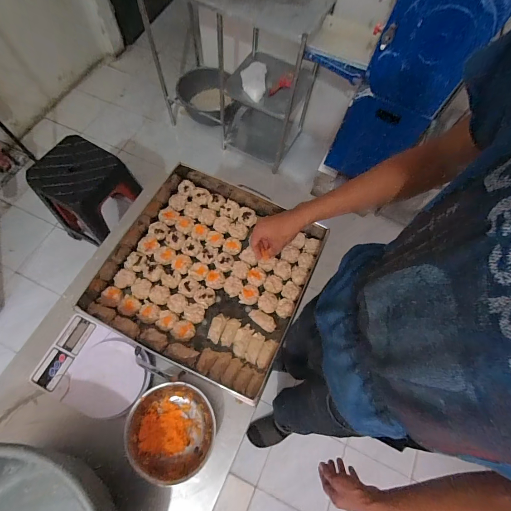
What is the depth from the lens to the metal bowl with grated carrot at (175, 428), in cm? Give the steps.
Edge pixels: (169, 382), (169, 486)
Real size across the view ≈ 19.7 cm
Apparent size = 486 - 382 = 104 px
Focal length ≈ 290 px
Depth = focal length × real size / apparent size = 290 × 19.7 / 104 = 54.9 cm
